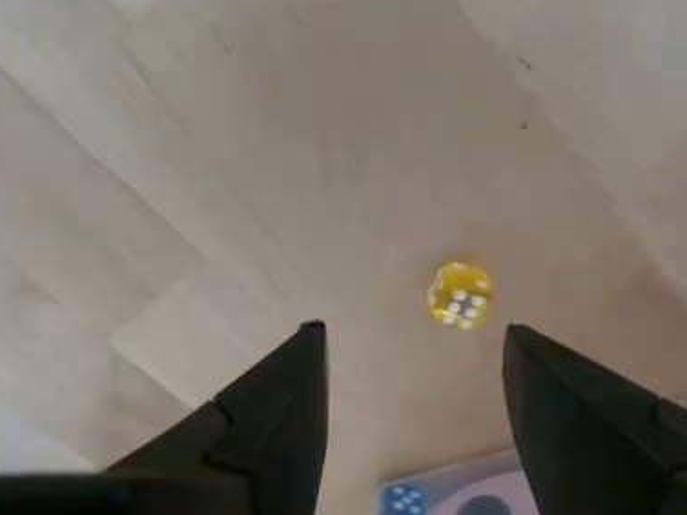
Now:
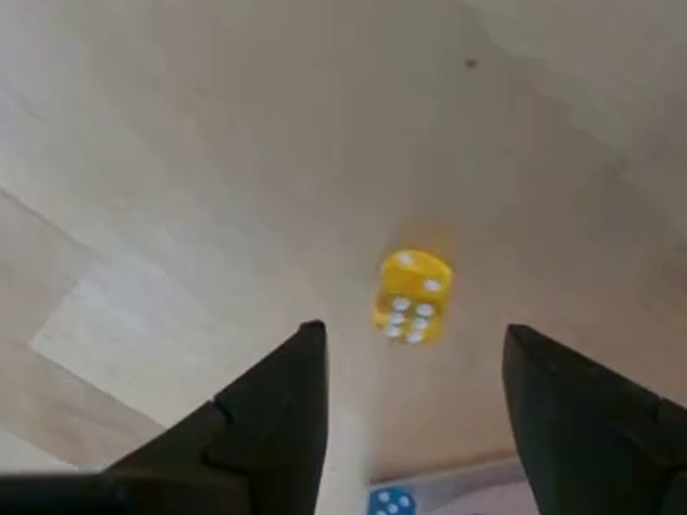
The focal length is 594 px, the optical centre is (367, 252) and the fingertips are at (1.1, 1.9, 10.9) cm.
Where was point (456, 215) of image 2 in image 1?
[497, 232]
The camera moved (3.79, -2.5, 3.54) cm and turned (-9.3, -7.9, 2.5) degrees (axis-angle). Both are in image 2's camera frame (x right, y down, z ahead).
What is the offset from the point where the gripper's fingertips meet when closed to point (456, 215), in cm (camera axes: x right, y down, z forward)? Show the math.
Same point in image 1: (497, 232)
Lens distortion: small
With the camera's turn undone = (497, 232) rotated by (9.3, 7.9, -2.5) degrees = (587, 123)
Shift in x = 587 − 456 = 131 px
Pixels from centre = 587 − 367 = 220 px
Depth = (focal length × move right − pixels from centre × move ahead) / shift = (594 × 3.79 − 220 × 3.54) / 131 = (2251.26 − 778.8) / 131 = 1472.46 / 131 = 11.2 cm
Right of the camera = (x − centre x) × depth / focal length = (456 − 367) × 11.2 / 594 = 1.7 cm
Down from the camera = (y − centre y) × depth / focal length = (215 − 252) × 11.2 / 594 = -0.7 cm
From the fingertips = (right, down, depth) − fingertips = (1.7, -0.7, 11.2) − (1.1, 1.9, 10.9) = (0.6, -2.6, 0.3) cm
If I closed now, would that point be between the fingertips? no
